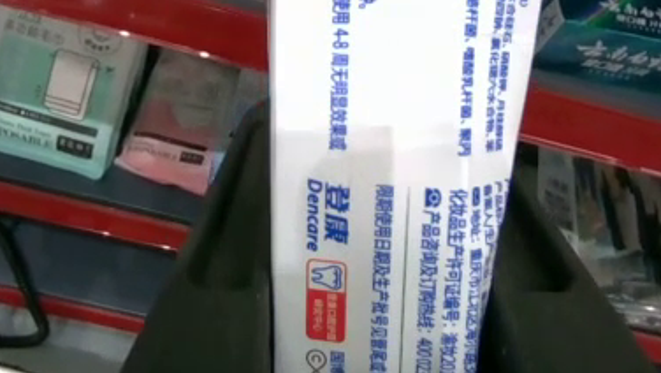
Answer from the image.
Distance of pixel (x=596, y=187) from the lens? Roughly 87.1 centimeters.
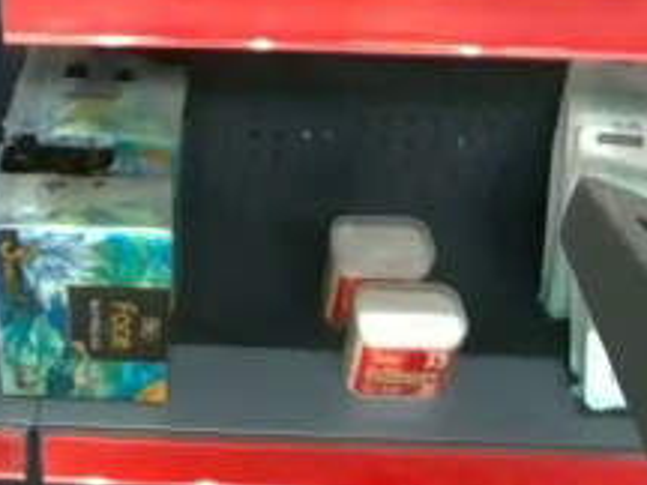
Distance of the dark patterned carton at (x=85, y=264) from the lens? Roughly 65.6 centimeters.
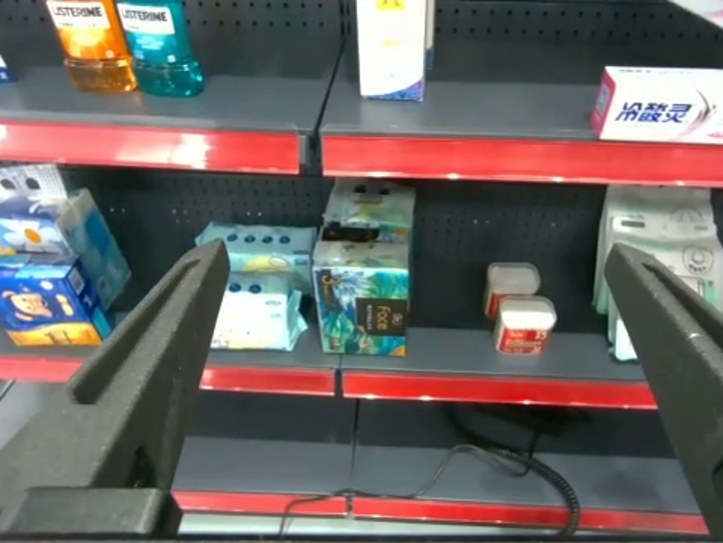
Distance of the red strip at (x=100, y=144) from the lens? Roughly 51.5 centimeters.
